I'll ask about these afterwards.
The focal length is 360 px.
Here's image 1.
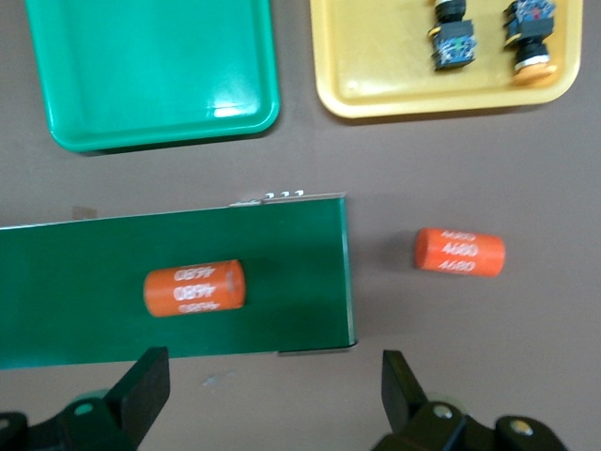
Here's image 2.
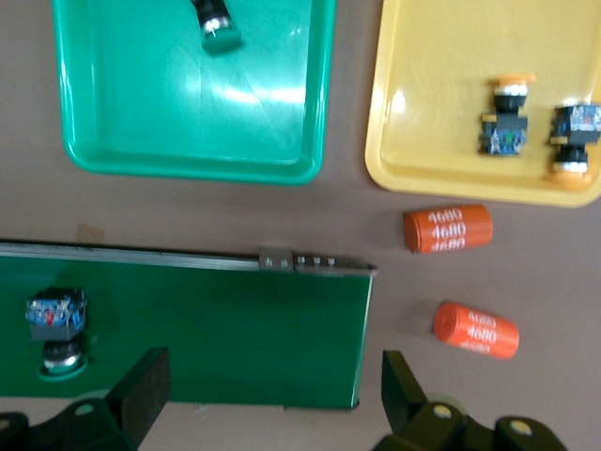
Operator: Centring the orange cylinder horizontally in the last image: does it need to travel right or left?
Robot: left
